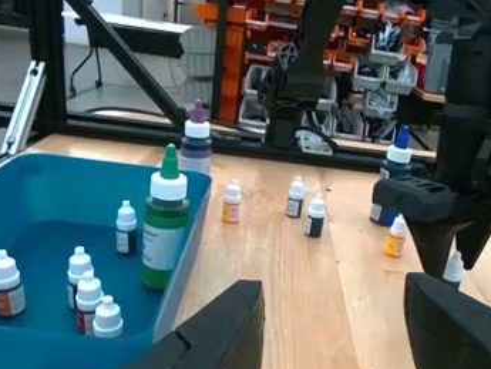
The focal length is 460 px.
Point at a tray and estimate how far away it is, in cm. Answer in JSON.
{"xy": [37, 208], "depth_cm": 44.6}
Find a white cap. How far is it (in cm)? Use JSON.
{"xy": [107, 322], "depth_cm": 27.3}
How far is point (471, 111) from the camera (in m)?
0.34
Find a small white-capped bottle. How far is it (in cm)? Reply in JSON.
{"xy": [9, 295], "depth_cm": 31.4}
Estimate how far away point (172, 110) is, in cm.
70.7
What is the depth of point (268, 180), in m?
0.65
